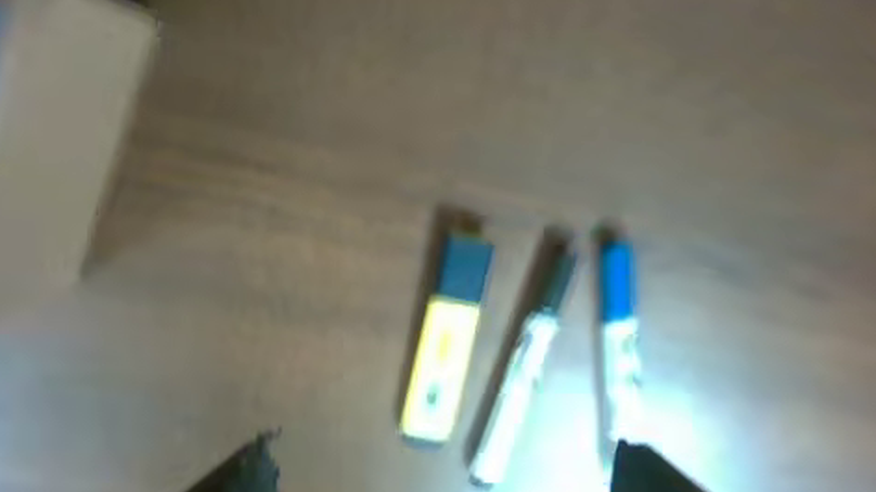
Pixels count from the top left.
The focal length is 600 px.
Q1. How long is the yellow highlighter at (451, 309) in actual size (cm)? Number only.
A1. 11.1

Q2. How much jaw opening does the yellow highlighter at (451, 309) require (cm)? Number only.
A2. 2.6

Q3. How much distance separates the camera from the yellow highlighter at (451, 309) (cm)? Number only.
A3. 29.6

